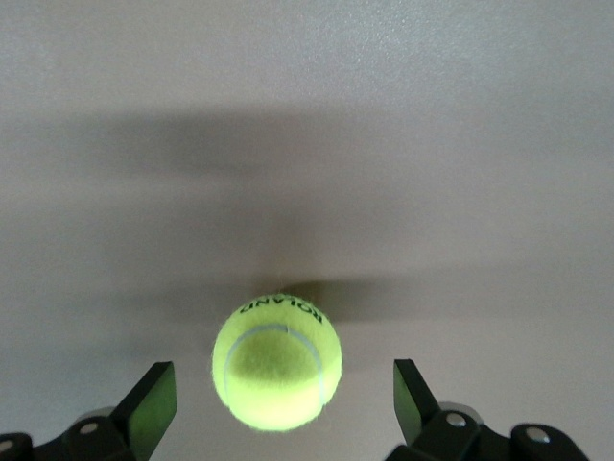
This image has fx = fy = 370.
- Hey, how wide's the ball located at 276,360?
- 66 millimetres
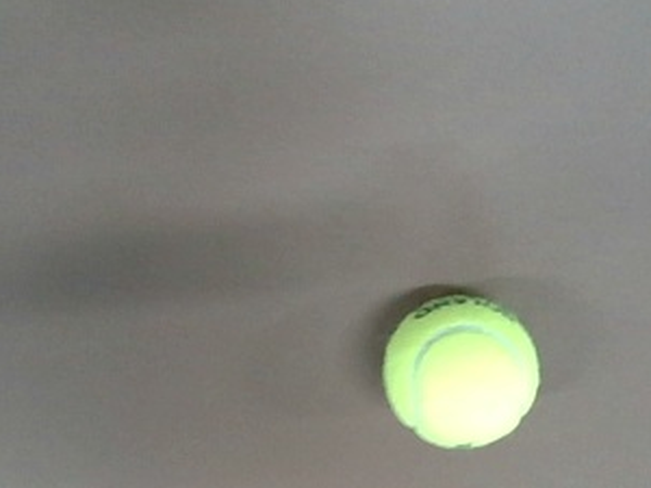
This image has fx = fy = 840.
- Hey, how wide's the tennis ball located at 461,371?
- 67 millimetres
